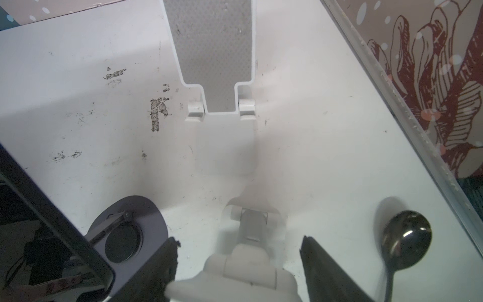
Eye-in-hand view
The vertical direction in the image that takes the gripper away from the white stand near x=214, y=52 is down.
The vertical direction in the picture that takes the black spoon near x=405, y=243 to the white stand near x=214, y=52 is up.
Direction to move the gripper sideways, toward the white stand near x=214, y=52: left.
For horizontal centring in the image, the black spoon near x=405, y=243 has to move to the left.
